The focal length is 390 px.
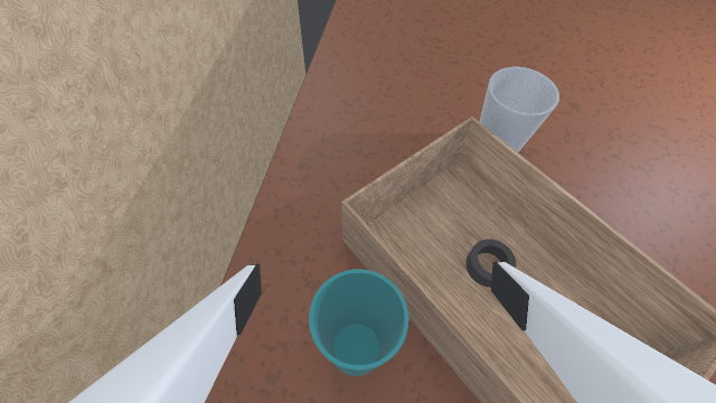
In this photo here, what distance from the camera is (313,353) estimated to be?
14.81 inches

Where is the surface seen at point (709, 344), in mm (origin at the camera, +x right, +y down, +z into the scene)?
(299, 121, 329)

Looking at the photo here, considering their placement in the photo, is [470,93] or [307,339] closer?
[307,339]

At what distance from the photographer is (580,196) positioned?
47.9cm

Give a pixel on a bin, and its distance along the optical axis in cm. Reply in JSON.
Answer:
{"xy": [546, 245], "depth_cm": 43.9}

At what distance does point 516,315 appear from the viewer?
15.3cm

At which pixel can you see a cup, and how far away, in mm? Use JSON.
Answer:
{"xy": [358, 320], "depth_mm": 381}

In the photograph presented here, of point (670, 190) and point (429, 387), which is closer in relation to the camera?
point (429, 387)

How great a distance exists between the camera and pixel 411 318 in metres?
0.39

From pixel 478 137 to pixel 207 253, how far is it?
667 millimetres

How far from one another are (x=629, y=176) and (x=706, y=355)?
0.25 metres

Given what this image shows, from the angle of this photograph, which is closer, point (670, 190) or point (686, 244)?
point (686, 244)

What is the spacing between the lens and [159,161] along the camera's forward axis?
633 millimetres

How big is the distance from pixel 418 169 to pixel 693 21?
2.086ft

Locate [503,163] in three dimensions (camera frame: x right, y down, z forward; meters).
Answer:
(0.161, -0.041, 0.428)

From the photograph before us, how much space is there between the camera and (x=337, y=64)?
59.8cm

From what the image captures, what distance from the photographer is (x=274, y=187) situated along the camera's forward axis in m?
0.48

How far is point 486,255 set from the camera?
0.43 meters

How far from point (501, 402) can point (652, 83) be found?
55.1 centimetres
